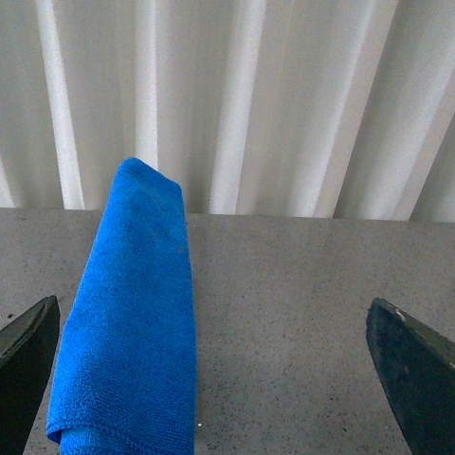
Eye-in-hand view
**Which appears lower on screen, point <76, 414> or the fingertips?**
Point <76, 414>

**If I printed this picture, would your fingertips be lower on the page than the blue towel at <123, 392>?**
No

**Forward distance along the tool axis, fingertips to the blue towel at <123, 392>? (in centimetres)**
Around 7.8 cm

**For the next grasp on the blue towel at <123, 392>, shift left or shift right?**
Left

